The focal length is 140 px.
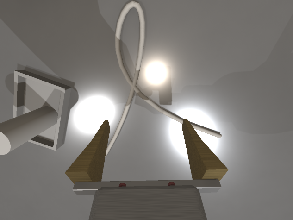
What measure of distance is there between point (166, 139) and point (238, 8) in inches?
6.95

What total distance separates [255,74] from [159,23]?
0.425ft

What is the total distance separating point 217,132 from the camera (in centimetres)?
19.8

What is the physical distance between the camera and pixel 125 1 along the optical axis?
6.11 inches

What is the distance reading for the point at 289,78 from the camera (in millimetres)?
168

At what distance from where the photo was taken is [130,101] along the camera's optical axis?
18.6 centimetres

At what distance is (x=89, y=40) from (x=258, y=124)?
246 mm

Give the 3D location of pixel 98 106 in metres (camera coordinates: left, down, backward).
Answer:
(0.069, -0.004, -0.198)

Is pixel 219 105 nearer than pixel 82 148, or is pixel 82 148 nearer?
pixel 219 105

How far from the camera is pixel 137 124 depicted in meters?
0.203

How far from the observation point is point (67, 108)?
20.1 cm

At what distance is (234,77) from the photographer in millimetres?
173

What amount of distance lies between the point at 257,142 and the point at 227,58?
0.419ft

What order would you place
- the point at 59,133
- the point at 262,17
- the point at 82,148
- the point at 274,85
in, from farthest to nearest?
1. the point at 82,148
2. the point at 59,133
3. the point at 274,85
4. the point at 262,17

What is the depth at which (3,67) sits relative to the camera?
190 millimetres

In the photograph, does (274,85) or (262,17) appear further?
(274,85)

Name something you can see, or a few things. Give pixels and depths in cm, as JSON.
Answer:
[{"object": "cylinder", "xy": [24, 128], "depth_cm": 15.3}, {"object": "tray", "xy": [41, 97], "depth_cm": 19.7}]

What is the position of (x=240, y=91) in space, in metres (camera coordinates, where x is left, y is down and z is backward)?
(-0.120, -0.024, -0.177)
